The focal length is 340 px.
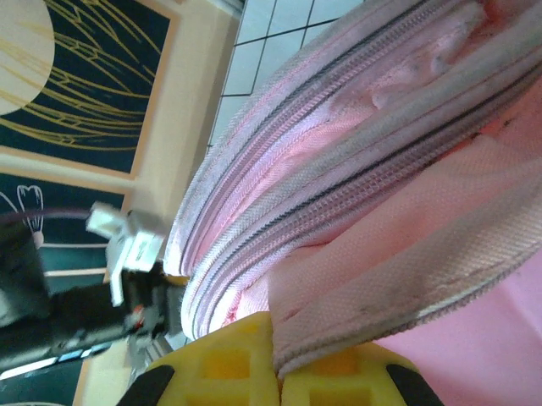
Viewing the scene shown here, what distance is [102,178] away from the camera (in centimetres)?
63.0

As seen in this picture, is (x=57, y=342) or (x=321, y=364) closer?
(x=321, y=364)

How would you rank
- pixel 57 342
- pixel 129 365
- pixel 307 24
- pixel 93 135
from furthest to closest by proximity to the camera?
pixel 129 365, pixel 93 135, pixel 307 24, pixel 57 342

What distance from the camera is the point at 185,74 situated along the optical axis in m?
0.67

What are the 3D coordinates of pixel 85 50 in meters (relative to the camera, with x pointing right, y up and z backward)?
(-0.315, 0.266, -0.562)

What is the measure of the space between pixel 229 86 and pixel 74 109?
27.6 centimetres

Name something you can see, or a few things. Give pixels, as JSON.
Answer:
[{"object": "grey zipper lines", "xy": [339, 182]}]

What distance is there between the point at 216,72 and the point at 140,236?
1.745 feet

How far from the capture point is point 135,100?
62.9cm

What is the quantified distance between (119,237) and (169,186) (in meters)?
0.45

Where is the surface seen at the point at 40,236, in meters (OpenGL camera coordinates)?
(-0.412, -0.053, -0.592)

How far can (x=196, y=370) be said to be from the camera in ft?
0.20

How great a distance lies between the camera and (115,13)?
575 mm

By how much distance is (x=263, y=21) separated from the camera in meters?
0.58

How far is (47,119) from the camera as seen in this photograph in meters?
0.56

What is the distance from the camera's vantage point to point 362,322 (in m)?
0.06

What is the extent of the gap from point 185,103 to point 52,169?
0.27 metres
